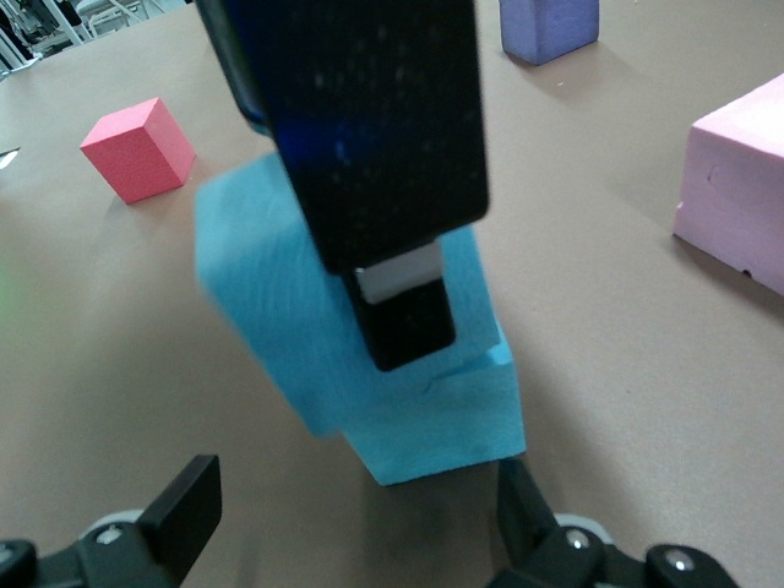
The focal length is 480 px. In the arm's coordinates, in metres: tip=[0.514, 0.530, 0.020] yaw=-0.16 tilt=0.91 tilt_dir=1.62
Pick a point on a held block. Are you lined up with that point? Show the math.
Held block: pixel (263, 300)
Where the gripper would land if lowered vertically: (363, 468)
Error right in the image ≈ 0.006 m (as if seen from straight overhead; perspective puts the point's pixel left of the landing spot)
Error up in the image ≈ 0.001 m
Image right, in the arm's axes = (cos(yaw), sin(yaw)) = (cos(-0.16), sin(-0.16)) = (0.987, -0.159)
Image up, in the arm's axes = (-sin(yaw), cos(yaw)) = (0.159, 0.987)
Move = error right × image right + error up × image up = 0.006 × (0.987, -0.159) + 0.001 × (0.159, 0.987) = (0.006, 0.000) m
Goal = tip + move = (0.514, 0.530) + (0.006, 0.000) = (0.520, 0.530) m
Distance to move = √(0.006² + 0.000²) = 0.006 m
Lined up (within 0.02 m)? 0.006 < 0.02, so yes
